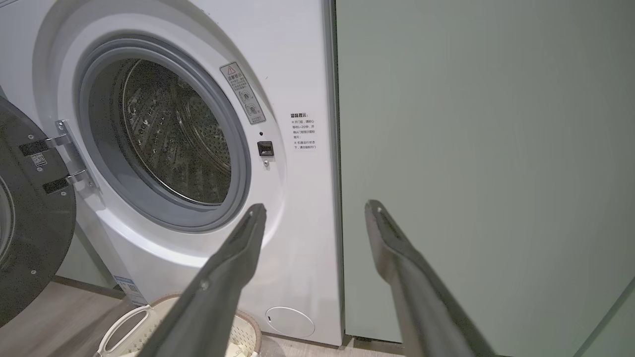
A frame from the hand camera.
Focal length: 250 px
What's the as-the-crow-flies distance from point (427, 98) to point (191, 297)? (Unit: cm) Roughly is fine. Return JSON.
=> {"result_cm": 28}
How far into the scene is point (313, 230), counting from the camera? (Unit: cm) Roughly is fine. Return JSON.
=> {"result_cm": 38}
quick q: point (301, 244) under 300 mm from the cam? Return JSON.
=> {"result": false}
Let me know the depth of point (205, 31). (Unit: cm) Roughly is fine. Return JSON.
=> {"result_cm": 29}
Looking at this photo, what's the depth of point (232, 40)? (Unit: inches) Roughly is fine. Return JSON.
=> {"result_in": 11}
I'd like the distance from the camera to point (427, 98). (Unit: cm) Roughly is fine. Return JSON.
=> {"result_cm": 26}
